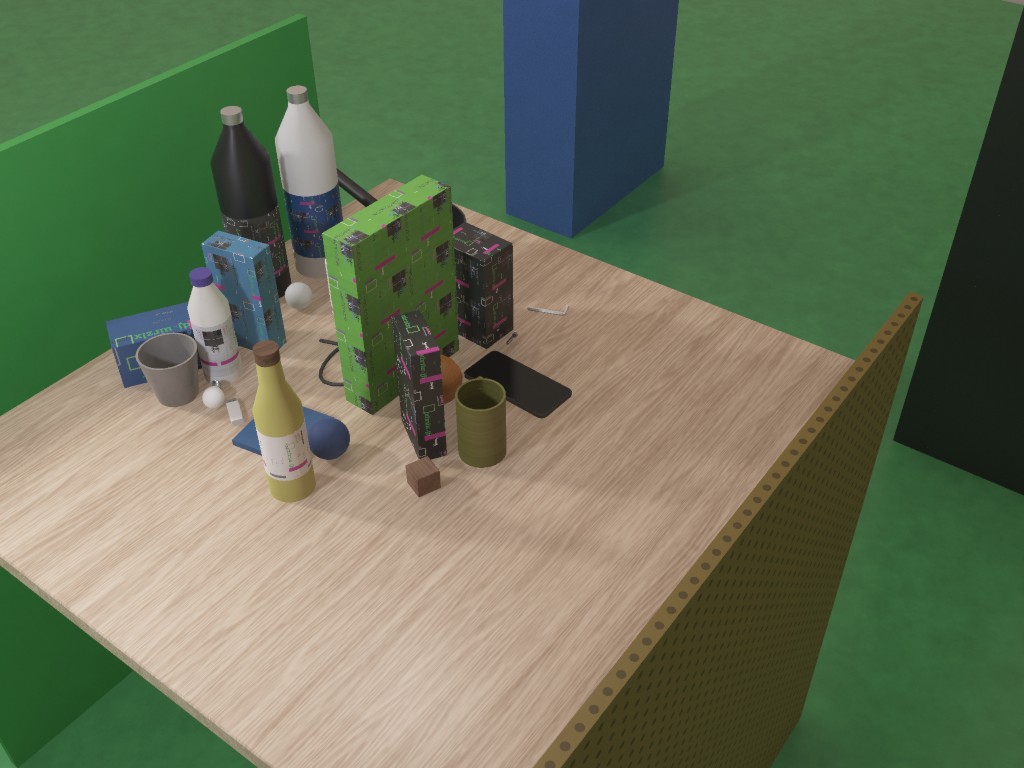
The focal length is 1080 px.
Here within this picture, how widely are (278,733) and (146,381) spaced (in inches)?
25.35

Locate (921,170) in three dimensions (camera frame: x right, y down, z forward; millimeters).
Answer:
(1456, -759, 3838)

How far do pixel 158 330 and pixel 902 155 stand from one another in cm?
314.6

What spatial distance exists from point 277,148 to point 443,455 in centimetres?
56.3

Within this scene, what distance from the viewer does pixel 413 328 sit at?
54.10 inches

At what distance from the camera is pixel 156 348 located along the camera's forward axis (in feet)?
5.058

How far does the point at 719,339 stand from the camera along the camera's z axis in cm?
164.8

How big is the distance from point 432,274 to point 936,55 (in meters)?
3.835

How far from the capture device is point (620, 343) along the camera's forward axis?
164.3 cm

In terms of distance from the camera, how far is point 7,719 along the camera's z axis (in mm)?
2023

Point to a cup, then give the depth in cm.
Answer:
[175,379], 149.9 cm

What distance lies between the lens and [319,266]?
1.766m

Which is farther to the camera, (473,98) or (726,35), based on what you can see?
(726,35)

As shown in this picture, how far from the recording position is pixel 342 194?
3745 mm

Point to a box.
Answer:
(483, 285)

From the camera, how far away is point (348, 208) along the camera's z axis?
6.396ft

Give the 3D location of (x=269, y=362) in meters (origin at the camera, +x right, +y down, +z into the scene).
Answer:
(-0.284, -0.025, 1.265)

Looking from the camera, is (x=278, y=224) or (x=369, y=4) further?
(x=369, y=4)
